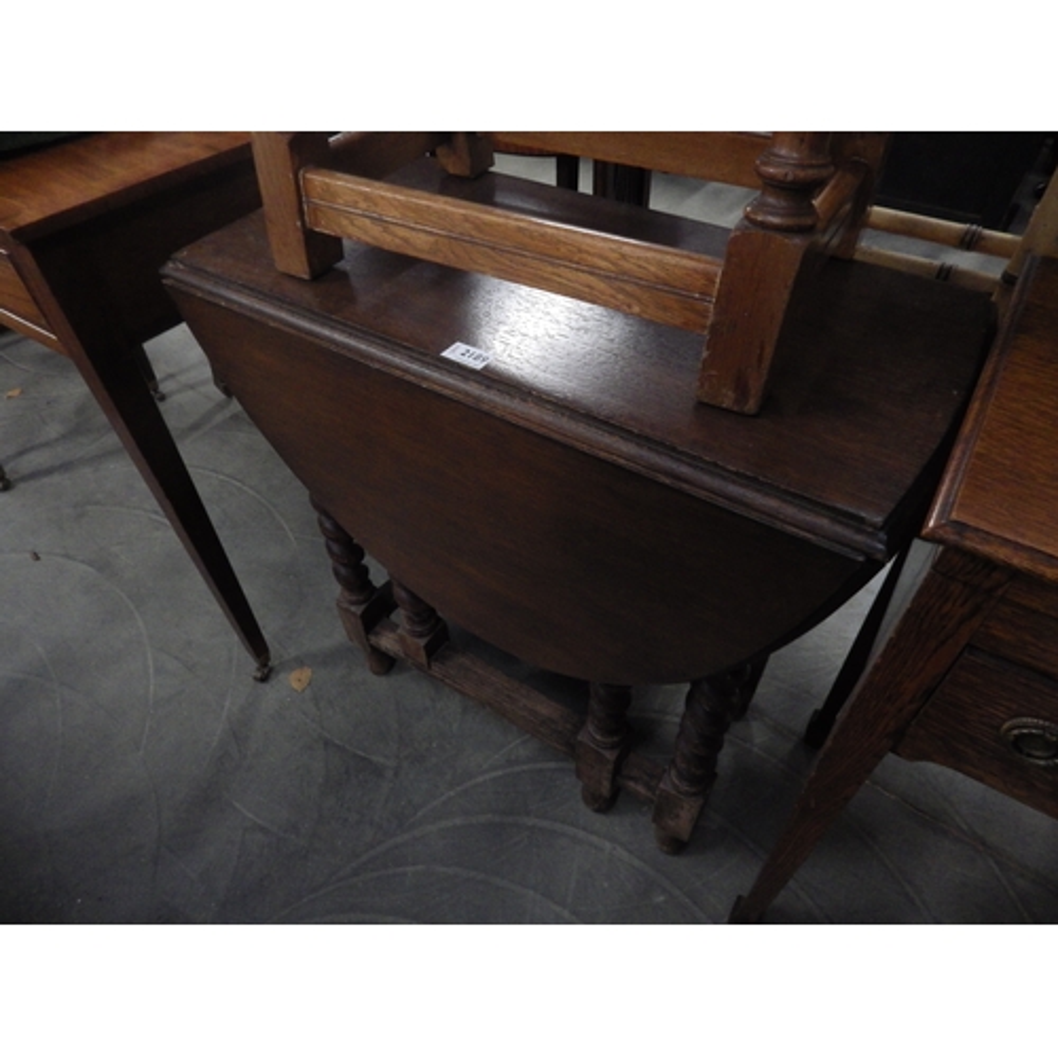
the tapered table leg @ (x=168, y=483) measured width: 2.1in
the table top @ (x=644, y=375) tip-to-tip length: 29.0in
